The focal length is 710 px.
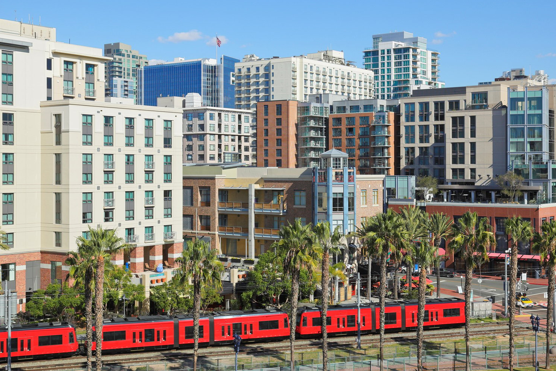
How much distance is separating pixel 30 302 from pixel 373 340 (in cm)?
3605

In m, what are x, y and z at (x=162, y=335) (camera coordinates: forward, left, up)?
(66.62, 10.86, -14.13)

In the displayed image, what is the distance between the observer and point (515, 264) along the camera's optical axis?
61805 mm

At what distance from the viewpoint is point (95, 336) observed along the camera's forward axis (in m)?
54.8

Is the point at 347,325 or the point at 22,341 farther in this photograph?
the point at 347,325

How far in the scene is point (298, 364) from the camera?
63.2 metres

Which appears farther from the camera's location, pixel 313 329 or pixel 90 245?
pixel 313 329

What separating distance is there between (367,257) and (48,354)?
114ft

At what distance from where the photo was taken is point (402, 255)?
6393 cm

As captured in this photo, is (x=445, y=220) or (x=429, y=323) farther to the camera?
(x=429, y=323)

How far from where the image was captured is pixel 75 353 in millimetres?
64892

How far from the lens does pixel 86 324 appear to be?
55.0 metres

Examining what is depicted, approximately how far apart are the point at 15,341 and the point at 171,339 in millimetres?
13883

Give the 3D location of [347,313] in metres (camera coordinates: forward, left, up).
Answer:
(72.92, -7.11, -13.13)

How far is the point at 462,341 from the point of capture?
7170 cm

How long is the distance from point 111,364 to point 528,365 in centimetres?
3786

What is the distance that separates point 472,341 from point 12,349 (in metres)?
43.9

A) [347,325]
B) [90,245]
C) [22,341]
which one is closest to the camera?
[90,245]

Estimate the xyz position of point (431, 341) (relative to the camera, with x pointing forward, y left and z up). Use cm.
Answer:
(7176, -1549, -1583)

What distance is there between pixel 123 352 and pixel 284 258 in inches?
763

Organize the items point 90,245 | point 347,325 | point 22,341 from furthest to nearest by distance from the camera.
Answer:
point 347,325
point 22,341
point 90,245

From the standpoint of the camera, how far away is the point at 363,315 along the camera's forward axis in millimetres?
73361

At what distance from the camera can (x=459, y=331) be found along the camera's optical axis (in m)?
77.6
